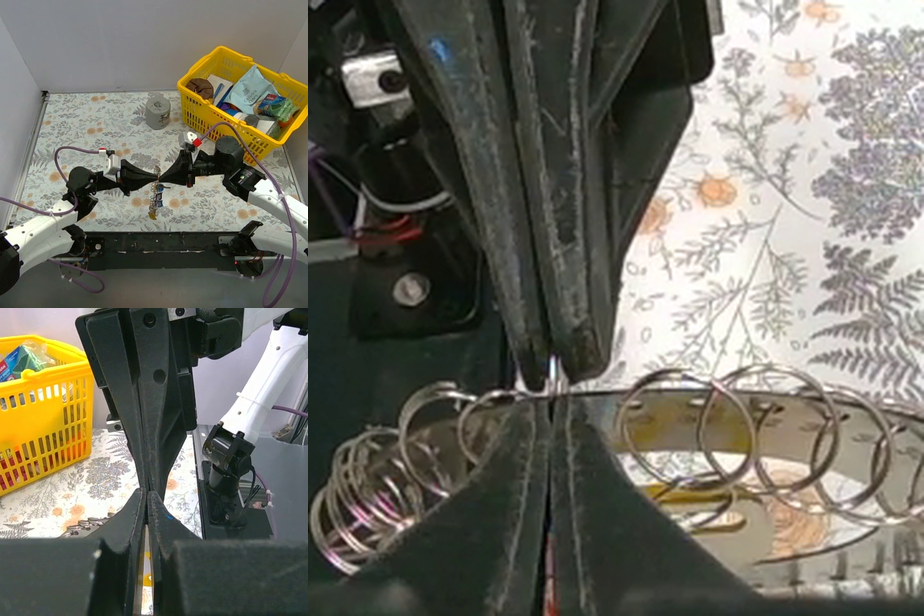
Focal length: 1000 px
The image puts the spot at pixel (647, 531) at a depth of 9.2 cm.
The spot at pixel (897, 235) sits 46.9 cm from the camera.
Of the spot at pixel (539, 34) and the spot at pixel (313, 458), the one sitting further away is the spot at pixel (313, 458).
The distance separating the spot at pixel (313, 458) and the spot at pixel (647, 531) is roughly 40.1 cm.
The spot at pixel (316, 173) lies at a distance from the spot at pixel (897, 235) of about 32.0 cm.
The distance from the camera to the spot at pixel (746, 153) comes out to 51.5 cm.
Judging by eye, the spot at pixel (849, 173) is 49.5 cm from the camera.
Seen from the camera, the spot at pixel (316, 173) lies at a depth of 56.2 cm.
